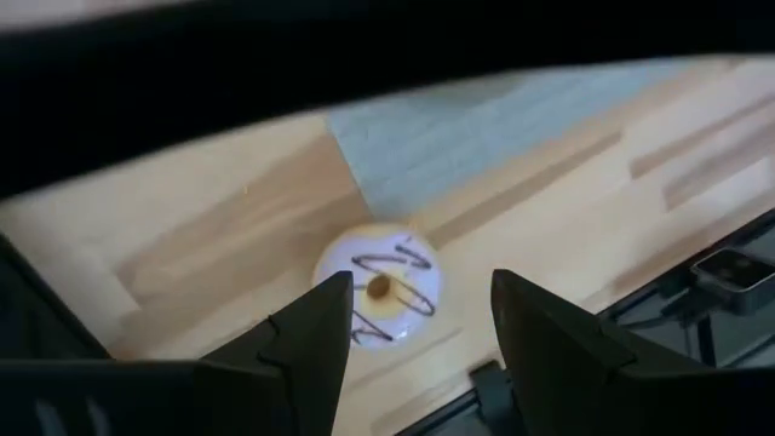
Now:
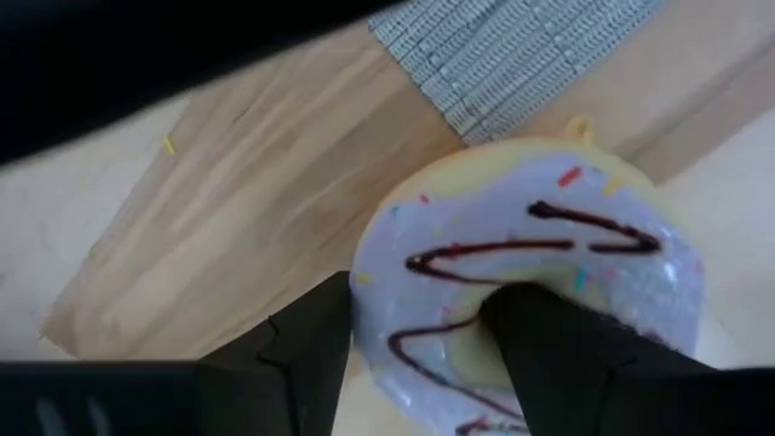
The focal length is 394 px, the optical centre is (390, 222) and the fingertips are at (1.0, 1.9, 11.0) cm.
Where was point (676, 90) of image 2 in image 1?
[448, 216]
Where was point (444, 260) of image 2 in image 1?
[366, 260]
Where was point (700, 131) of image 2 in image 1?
[453, 232]
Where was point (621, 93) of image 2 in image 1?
[431, 213]
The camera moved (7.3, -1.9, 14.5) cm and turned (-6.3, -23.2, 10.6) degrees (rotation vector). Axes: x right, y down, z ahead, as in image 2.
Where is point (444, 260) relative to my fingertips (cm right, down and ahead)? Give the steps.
Match in image 1: (366, 260)
Lens distortion: small
With the camera's turn undone = (366, 260) rotated by (6.3, 23.2, -10.6) degrees = (534, 206)
Disparity in x = 534 − 444 = 90 px
Pixels from centre = 534 − 390 = 144 px
Depth = (focal length × move right − pixels from centre × move ahead) ÷ disparity = (394 × 7.3 − 144 × 14.5) ÷ 90 = (2876.2 − 2088) ÷ 90 = 788.2 ÷ 90 = 8.8 cm
Right of the camera = (x − centre x) × depth ÷ focal length = (444 − 390) × 8.8 ÷ 394 = 1.2 cm
Down from the camera = (y − centre y) × depth ÷ focal length = (260 − 222) × 8.8 ÷ 394 = 0.8 cm
From the fingertips = (right, down, depth) − fingertips = (1.2, 0.8, 8.8) − (1.0, 1.9, 11.0) = (0.2, -1.1, -2.2) cm
Is that point where the fingertips would close? maybe
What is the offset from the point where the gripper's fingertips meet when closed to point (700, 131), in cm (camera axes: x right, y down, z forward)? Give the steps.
Match in image 1: (453, 232)
Lens distortion: small
With the camera's turn undone = (453, 232) rotated by (6.3, 23.2, -10.6) degrees = (635, 156)
Disparity in x = 635 − 700 = -65 px
Pixels from centre = 635 − 390 = 245 px
Depth = (focal length × move right − pixels from centre × move ahead) ÷ disparity = (394 × 7.3 − 245 × 14.5) ÷ (-65) = (2876.2 − 3552.5) ÷ (-65) = -676.3 ÷ (-65) = 10.4 cm
Right of the camera = (x − centre x) × depth ÷ focal length = (700 − 390) × 10.4 ÷ 394 = 8.2 cm
Down from the camera = (y − centre y) × depth ÷ focal length = (131 − 222) × 10.4 ÷ 394 = -2.4 cm
From the fingertips = (right, down, depth) − fingertips = (8.2, -2.4, 10.4) − (1.0, 1.9, 11.0) = (7.2, -4.3, -0.6) cm
Is that point where the fingertips would close? no
